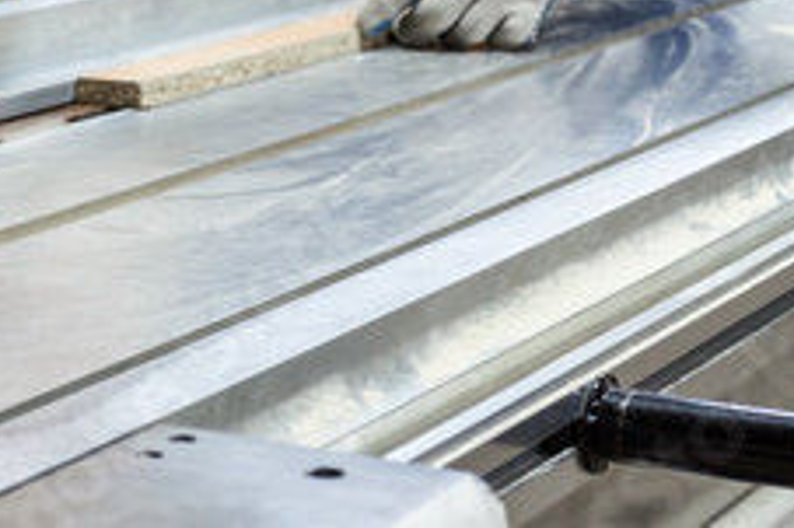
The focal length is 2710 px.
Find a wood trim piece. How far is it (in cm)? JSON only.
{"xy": [222, 64], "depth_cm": 216.0}
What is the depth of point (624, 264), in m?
1.76
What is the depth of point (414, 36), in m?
2.30
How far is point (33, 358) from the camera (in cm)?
156.6
